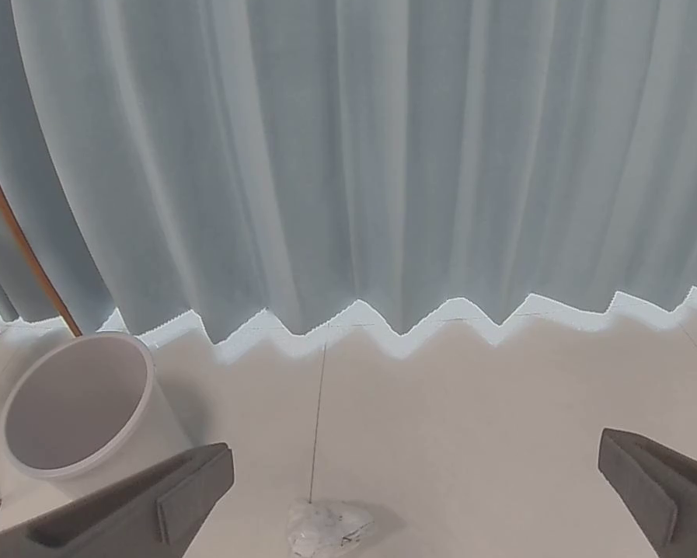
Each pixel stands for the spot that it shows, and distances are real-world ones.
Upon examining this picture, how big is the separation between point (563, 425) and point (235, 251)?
65.9cm

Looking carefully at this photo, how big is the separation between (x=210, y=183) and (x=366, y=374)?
1.424 ft

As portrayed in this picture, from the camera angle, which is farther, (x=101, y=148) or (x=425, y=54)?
(x=101, y=148)

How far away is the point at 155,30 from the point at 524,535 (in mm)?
874

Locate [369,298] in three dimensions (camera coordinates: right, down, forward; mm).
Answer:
(40, 39, 791)

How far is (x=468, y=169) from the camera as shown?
606 mm

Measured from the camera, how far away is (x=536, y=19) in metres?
0.43

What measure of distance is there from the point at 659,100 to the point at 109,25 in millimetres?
803

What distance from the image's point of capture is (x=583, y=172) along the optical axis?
1.924ft

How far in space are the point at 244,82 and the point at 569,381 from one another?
2.361 feet

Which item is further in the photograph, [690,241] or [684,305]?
[684,305]

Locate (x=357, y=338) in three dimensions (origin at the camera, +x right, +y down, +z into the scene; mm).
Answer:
(16, 120, 818)

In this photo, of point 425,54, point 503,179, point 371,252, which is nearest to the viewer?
point 425,54

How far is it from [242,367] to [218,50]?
1.842ft

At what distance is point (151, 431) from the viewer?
0.46m

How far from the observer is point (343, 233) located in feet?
2.36

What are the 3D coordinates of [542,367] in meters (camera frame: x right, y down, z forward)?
(0.356, 0.171, 0.685)

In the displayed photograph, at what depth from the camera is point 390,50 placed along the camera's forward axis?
468 mm

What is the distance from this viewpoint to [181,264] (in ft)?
2.23

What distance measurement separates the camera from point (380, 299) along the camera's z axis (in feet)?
2.50

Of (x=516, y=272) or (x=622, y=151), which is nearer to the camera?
(x=622, y=151)

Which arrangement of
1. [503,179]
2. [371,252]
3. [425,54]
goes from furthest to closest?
[371,252] > [503,179] > [425,54]

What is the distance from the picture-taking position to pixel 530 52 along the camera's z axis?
461 millimetres
